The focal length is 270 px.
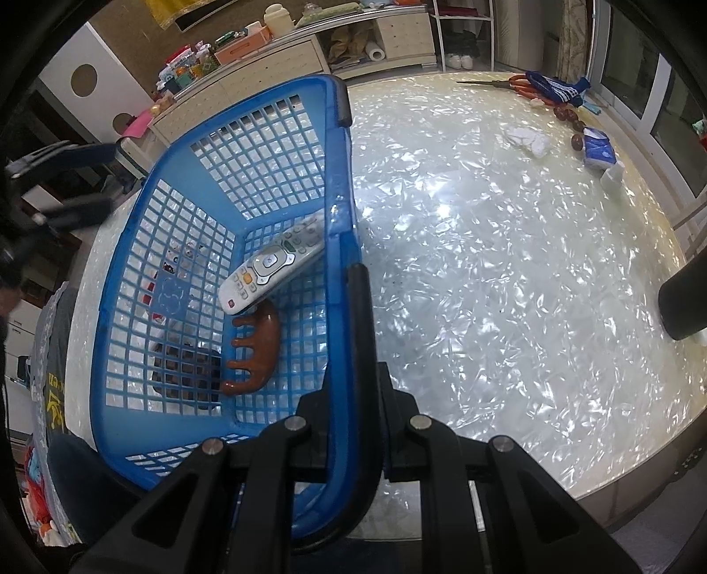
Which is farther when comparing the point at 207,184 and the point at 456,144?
the point at 456,144

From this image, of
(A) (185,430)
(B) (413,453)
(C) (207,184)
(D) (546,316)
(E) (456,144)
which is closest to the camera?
(B) (413,453)

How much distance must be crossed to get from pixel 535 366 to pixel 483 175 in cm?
19.8

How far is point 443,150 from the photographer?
0.269 m

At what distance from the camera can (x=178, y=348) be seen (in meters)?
0.184

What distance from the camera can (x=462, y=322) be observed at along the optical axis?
0.666ft

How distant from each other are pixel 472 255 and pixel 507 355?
0.297 feet

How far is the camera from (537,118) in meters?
0.258

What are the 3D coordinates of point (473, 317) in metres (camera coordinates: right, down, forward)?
(0.093, 0.013, 0.202)

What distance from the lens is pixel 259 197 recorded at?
0.828ft

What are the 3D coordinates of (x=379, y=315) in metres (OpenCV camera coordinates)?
(0.019, 0.012, 0.222)

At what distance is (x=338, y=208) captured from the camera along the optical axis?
0.096 metres

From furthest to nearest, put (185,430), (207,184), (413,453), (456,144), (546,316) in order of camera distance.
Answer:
(456,144)
(207,184)
(546,316)
(185,430)
(413,453)

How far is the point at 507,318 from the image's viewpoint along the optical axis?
194 mm

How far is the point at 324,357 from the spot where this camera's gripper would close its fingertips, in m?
0.087

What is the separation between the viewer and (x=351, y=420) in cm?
7.1

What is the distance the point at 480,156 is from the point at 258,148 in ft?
0.775

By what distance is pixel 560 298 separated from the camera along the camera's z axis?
18.6 cm

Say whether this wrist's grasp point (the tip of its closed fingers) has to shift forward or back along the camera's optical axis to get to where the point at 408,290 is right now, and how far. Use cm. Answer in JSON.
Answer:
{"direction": "forward", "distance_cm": 9.4}

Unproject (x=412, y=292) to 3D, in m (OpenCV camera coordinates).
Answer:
(0.047, -0.007, 0.222)

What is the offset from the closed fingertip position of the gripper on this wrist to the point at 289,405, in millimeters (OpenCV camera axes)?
(-55, 49, 77)

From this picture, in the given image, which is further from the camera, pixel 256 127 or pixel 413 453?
pixel 256 127

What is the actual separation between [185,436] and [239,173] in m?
0.234

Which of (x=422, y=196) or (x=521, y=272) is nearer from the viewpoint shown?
(x=521, y=272)

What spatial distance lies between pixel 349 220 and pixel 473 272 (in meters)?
0.158

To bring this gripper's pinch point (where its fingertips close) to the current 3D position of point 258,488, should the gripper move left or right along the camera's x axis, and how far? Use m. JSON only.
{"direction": "left", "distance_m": 0.024}
